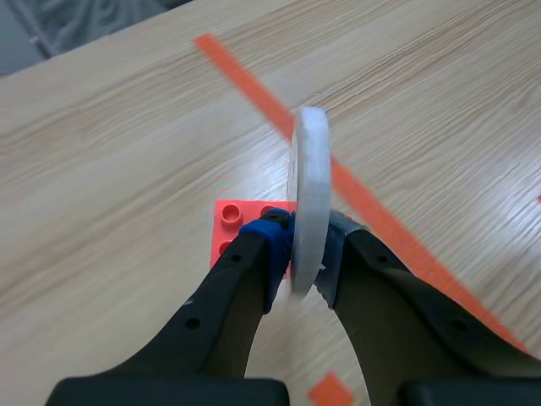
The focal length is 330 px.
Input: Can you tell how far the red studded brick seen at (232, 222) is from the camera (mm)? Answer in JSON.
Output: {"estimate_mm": 145}
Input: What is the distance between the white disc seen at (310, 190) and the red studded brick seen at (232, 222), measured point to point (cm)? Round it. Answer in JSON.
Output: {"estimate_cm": 6}
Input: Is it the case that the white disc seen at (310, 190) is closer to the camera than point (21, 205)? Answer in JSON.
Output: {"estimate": true}
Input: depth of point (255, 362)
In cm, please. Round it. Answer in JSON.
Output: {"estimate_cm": 20}
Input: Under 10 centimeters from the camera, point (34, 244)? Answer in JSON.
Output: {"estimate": false}
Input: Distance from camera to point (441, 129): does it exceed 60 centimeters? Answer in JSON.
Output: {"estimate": false}
